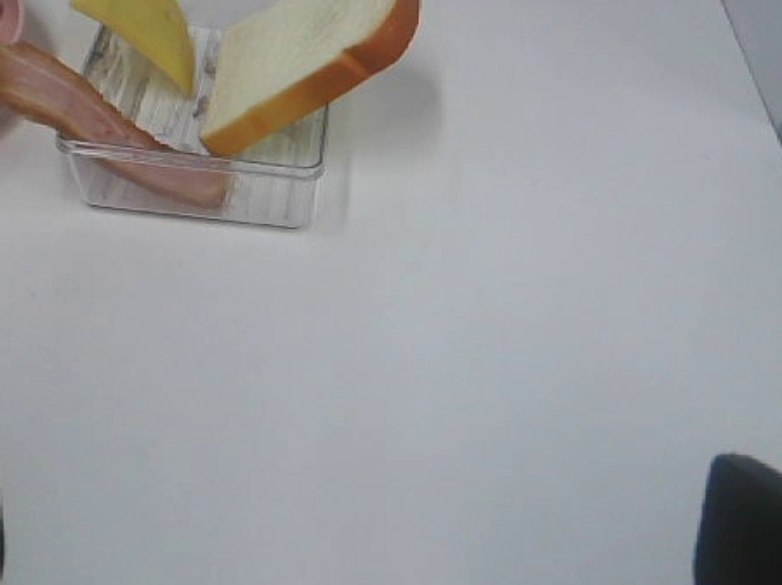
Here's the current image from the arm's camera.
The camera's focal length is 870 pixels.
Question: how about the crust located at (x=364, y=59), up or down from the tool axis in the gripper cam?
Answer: Up.

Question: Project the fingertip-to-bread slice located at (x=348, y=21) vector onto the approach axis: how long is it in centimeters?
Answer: 36.2 cm.

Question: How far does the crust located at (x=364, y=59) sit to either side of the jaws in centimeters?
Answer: 1.0 cm to the right.

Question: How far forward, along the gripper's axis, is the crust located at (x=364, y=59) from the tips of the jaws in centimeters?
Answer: 33.9 cm.

